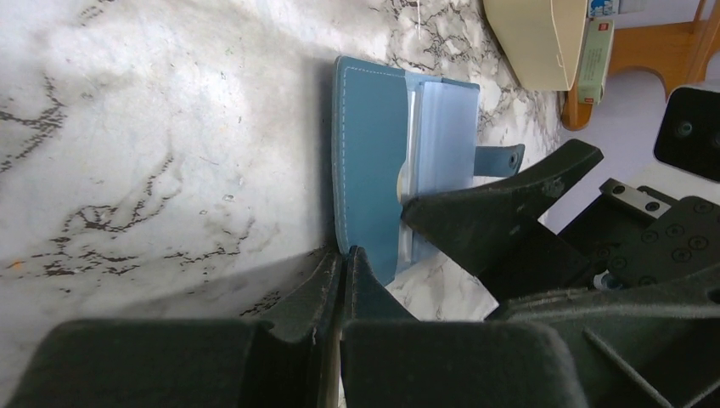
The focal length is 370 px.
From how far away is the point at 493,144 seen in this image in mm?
316

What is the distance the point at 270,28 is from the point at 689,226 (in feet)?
0.63

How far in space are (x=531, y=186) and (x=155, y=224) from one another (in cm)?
17.8

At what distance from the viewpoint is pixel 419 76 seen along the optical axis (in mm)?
176

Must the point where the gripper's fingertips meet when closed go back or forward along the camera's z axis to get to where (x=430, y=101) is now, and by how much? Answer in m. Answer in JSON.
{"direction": "forward", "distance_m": 0.043}

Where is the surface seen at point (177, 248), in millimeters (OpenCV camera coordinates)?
(-49, 11, 96)

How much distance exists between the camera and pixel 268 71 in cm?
11.1

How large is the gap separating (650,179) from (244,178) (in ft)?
0.69

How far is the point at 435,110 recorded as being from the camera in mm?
198

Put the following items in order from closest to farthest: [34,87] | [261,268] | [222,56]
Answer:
1. [34,87]
2. [222,56]
3. [261,268]

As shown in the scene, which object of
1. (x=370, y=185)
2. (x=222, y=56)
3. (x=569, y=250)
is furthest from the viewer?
(x=569, y=250)

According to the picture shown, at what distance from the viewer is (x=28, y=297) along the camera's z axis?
7.2cm

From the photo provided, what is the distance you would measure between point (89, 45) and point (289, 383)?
7.7cm

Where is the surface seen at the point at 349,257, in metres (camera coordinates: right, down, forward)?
(-0.005, 0.017, 0.130)

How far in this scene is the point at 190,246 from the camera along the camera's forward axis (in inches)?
3.90

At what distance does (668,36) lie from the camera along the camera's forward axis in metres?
0.56

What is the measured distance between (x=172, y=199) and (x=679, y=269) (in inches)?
7.81

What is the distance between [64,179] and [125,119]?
1.8 centimetres

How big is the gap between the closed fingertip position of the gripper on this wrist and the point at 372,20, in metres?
0.10

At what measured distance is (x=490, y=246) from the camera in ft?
0.69

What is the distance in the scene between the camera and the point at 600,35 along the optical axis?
56.6 cm

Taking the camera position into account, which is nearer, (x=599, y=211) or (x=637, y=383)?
(x=637, y=383)

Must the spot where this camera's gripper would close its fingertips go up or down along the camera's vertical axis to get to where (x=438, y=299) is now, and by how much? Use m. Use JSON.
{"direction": "down", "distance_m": 0.047}

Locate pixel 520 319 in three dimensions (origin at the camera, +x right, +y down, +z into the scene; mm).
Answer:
(49, 34, 113)

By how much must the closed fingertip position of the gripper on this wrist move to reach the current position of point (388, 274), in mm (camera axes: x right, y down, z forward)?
(20, 14, 36)

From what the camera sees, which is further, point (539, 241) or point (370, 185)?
point (539, 241)
